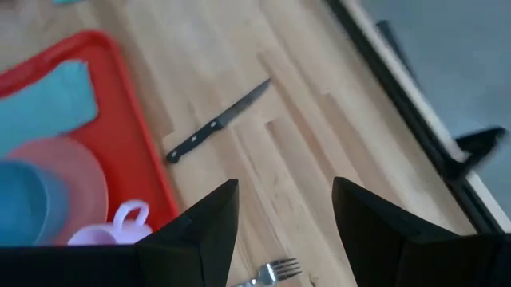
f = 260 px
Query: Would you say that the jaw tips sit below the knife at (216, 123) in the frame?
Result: yes
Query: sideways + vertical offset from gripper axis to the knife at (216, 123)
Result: left by 3.2in and down by 2.3in
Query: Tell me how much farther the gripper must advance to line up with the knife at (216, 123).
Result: approx. 12.0in
